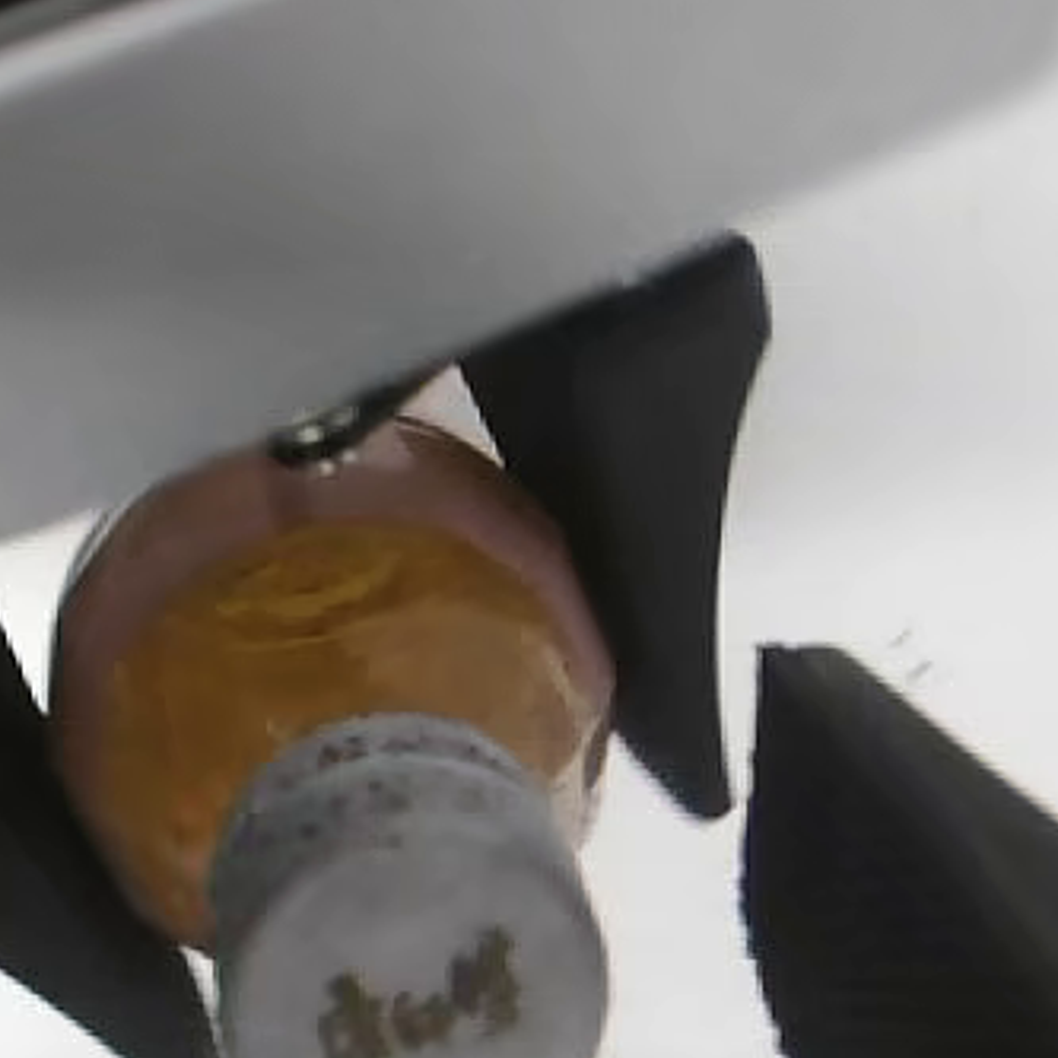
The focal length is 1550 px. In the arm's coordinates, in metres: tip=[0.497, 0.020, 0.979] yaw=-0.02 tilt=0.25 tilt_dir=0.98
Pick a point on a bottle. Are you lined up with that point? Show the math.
Bottle: at (338, 681)
Where the gripper would land: (361, 776)
Gap right in the picture: about 0.001 m
Gap up in the picture: about 0.000 m
Picture right, in the arm's axes = (cos(yaw), sin(yaw)) = (cos(-0.02), sin(-0.02)) = (1.000, -0.020)
Picture up, in the arm's axes = (-sin(yaw), cos(yaw)) = (0.020, 1.000)
Move = gap right * picture right + gap up * picture up = 0.001 * (1.000, -0.020) + 0.000 * (0.020, 1.000) = (0.001, 0.000) m
Goal = tip + move = (0.497, 0.020) + (0.001, 0.000) = (0.498, 0.020) m
Distance to move = sqrt(0.001^2 + 0.000^2) = 0.001 m
Lined up (within 0.02 m)? 0.001 < 0.02, so yes
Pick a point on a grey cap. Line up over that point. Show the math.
Grey cap: at (408, 945)
Where the gripper would land: (361, 776)
Gap right in the picture: about 0.002 m
Gap up in the picture: about -0.009 m
Picture right, in the arm's axes = (cos(yaw), sin(yaw)) = (cos(-0.02), sin(-0.02)) = (1.000, -0.020)
Picture up, in the arm's axes = (-sin(yaw), cos(yaw)) = (0.020, 1.000)
Move = gap right * picture right + gap up * picture up = 0.002 * (1.000, -0.020) + (-0.009) * (0.020, 1.000) = (0.002, -0.009) m
Goal = tip + move = (0.497, 0.020) + (0.002, -0.009) = (0.499, 0.011) m
Distance to move = sqrt(0.002^2 + (-0.009)^2) = 0.009 m
Lined up before moving (within 0.02 m)? 0.009 < 0.02, so yes
